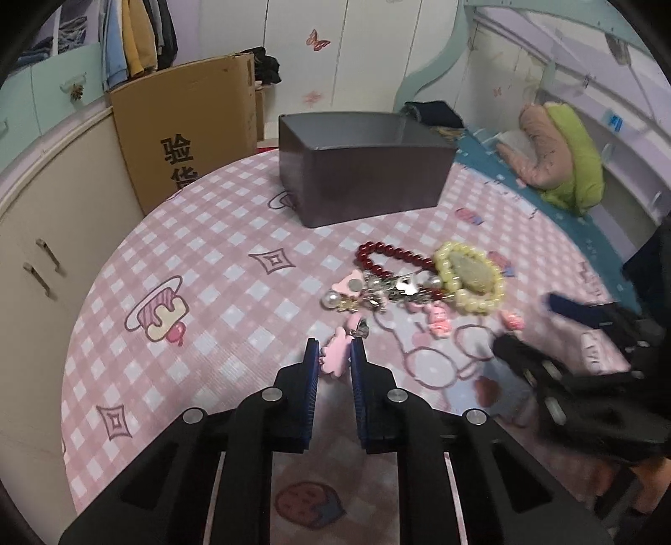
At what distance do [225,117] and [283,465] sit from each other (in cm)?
82.3

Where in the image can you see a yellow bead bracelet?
(470, 294)

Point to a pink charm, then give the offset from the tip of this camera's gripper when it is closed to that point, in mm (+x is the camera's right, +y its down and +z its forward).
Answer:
[336,356], offset (0, 5, 3)

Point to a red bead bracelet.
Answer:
(386, 256)

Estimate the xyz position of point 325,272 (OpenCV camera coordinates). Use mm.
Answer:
(-8, -6, 178)

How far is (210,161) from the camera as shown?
708mm

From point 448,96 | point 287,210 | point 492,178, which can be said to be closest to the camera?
point 287,210

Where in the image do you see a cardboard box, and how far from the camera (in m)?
(185, 126), 0.581 m

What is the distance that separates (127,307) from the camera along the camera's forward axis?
141mm

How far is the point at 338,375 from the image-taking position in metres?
0.128

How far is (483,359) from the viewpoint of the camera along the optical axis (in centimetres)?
14.5

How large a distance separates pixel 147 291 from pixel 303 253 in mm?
121

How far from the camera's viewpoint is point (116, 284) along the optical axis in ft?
0.496

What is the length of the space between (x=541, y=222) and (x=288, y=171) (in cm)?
33.2

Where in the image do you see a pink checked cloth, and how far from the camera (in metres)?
[210, 252], 0.180 metres

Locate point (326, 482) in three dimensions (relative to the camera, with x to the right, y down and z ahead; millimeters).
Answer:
(-5, 97, 97)

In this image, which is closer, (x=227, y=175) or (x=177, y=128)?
(x=227, y=175)

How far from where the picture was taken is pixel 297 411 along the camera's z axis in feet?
0.243

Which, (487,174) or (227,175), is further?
(487,174)

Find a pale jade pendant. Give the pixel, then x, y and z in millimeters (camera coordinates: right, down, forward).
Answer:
(472, 273), at (107, -6, 186)

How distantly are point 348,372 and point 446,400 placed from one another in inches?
2.36

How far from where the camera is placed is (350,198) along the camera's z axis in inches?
7.74

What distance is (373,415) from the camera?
7.4 cm
